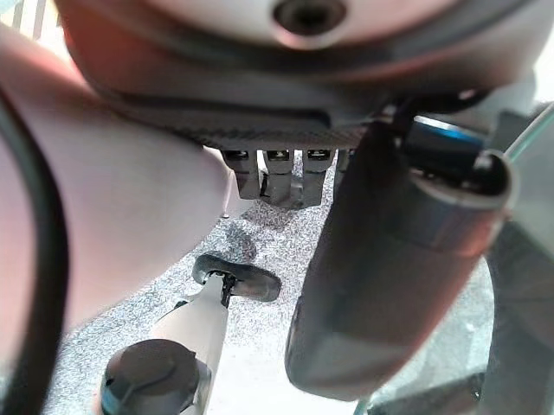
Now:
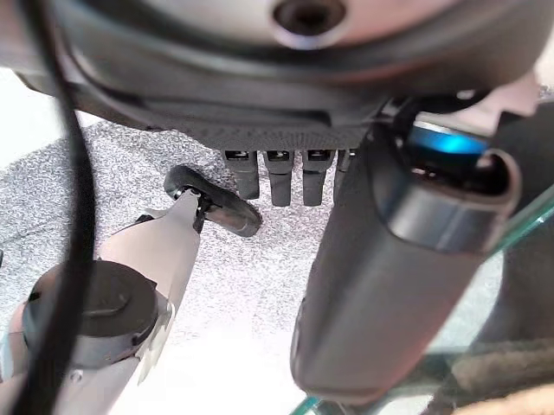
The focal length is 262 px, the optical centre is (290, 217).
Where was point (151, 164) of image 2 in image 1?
[178, 261]
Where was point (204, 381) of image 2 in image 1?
out of view
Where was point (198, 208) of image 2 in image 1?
[224, 287]
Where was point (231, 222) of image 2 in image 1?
[255, 292]
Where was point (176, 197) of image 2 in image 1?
[204, 283]
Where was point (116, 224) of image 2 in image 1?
[158, 320]
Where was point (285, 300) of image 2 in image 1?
hidden
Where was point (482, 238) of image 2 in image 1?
on the gripper
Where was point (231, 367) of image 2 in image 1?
out of view
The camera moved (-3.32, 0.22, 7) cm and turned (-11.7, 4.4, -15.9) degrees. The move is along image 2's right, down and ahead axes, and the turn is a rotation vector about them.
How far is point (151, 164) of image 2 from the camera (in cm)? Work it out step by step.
In image 1: (178, 261)
Lens distortion: small
Corrected for the turn = (178, 261) rotated by (11.7, -4.4, 15.9) degrees = (153, 172)
Shift in y = 172 - 164 = 8 px, too small to triangulate
Estimated depth ~ 52.9 cm
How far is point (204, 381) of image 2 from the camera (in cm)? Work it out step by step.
In image 1: out of view, so can't triangulate
Estimated depth ~ 76.0 cm
